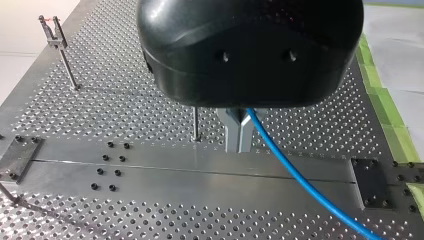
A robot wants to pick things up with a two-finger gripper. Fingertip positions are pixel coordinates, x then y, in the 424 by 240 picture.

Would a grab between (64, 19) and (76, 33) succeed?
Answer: No

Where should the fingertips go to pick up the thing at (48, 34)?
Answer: [[36, 27], [69, 36]]

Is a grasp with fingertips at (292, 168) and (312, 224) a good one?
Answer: No

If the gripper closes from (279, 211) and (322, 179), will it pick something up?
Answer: Yes

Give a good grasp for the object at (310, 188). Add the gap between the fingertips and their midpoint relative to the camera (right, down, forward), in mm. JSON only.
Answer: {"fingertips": [[292, 206], [315, 187]], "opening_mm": 30, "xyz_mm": [78, 59, 265]}

